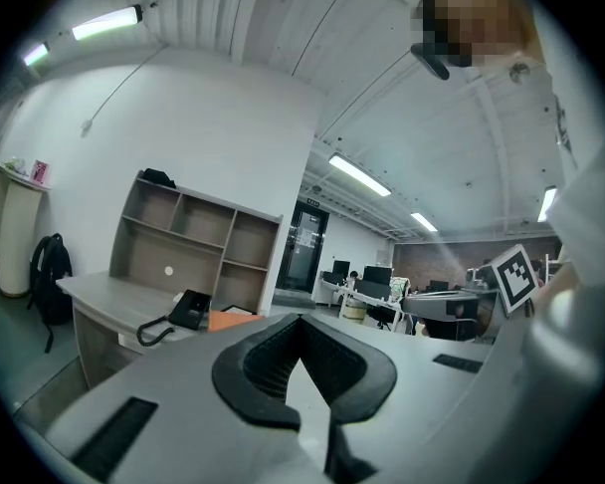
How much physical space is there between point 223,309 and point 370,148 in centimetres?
253.5

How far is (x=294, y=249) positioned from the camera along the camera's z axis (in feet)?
12.83

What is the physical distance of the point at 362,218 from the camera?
424.7 centimetres

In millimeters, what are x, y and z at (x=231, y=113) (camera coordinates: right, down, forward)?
(-524, -952, 821)

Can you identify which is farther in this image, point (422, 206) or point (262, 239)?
point (422, 206)

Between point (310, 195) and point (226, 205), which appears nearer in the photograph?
point (226, 205)

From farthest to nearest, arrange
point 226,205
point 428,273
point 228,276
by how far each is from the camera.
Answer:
point 428,273 → point 228,276 → point 226,205

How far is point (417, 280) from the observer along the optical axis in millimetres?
4032

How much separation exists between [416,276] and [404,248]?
1104 millimetres

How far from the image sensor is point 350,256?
4417 mm

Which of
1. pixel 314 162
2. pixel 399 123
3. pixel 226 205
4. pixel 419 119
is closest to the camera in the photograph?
pixel 226 205

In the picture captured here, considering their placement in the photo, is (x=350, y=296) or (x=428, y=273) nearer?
(x=350, y=296)

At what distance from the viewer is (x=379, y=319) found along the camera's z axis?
2.37m

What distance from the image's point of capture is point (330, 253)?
417.6 centimetres

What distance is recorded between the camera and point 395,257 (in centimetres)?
499.9

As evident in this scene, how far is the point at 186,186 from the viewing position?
28.72 inches

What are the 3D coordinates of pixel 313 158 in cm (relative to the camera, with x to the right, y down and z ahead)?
(20.5, -146.4, 240.3)

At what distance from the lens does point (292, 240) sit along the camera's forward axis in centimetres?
389.7

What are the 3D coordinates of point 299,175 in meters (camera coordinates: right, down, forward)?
(-0.025, -0.493, 1.048)

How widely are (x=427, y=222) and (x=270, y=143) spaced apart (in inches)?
140.63

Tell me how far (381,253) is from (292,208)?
4882 mm

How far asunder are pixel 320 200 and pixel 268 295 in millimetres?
3143

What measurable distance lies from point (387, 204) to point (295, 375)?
376.4cm
